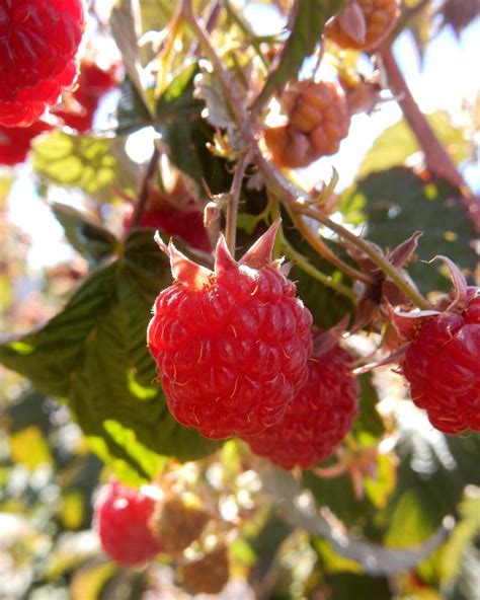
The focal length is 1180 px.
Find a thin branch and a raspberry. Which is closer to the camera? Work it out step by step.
Thin branch: at (421, 125), depth ≈ 21.2 cm
Raspberry: at (230, 342), depth ≈ 13.5 cm
Depths: 13.5 < 21.2
Closer to the camera: raspberry
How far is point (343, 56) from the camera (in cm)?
17.8
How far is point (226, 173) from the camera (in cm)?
16.0
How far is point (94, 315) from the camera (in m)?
0.18
